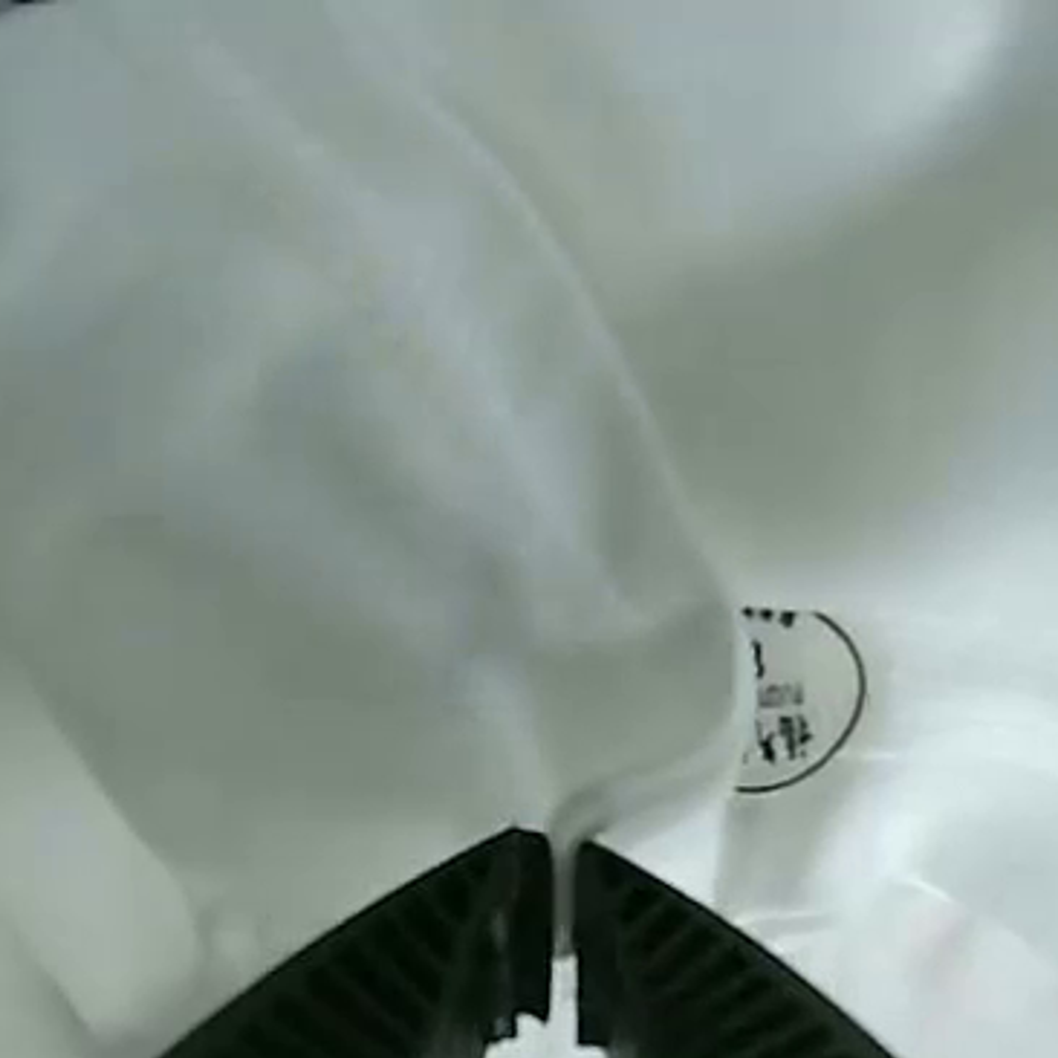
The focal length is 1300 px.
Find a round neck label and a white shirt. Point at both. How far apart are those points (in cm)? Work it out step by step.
Round neck label: at (799, 700), depth ≈ 15.2 cm
White shirt: at (244, 437), depth ≈ 13.9 cm
Gap in the image plane ≈ 6.7 cm
Depth gap = 15.2 - 13.9 = 1.3 cm
Straight-line distance = √(gap in the image plane² + depth gap²) = √(6.7² + 1.3²) = 6.8 cm
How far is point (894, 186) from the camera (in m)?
0.128
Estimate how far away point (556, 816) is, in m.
0.151
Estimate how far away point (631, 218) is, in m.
0.129
